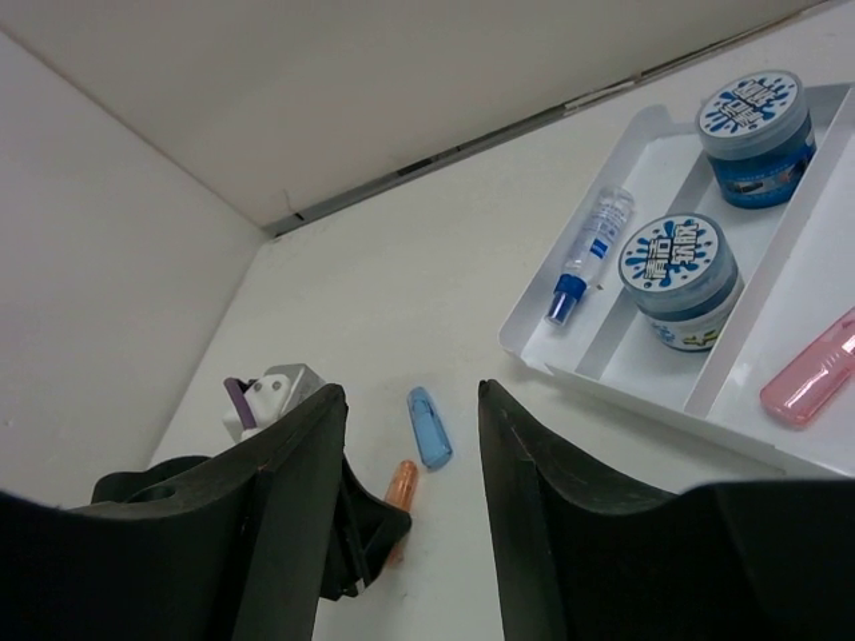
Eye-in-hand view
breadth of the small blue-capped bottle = 0.03 m
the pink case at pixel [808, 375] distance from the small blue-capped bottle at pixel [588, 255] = 0.18 m
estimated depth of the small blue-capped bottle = 0.42 m
